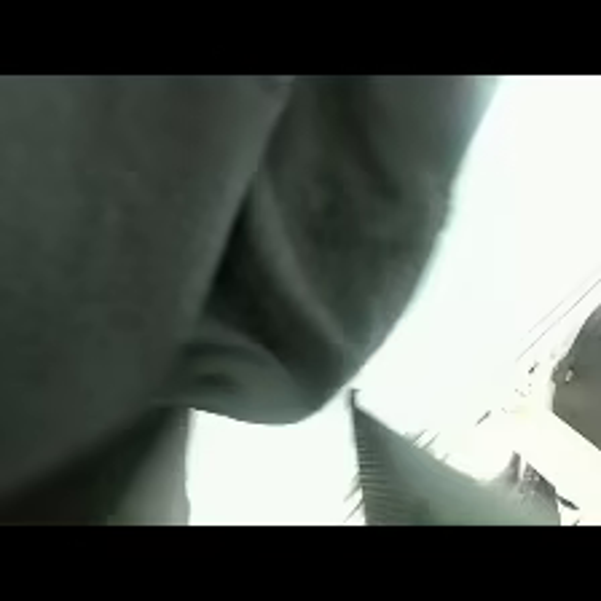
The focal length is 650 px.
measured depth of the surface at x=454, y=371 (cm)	36.0
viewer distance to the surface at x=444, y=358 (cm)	34.6
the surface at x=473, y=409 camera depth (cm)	39.5
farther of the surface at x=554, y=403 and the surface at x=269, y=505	surface at x=554, y=403
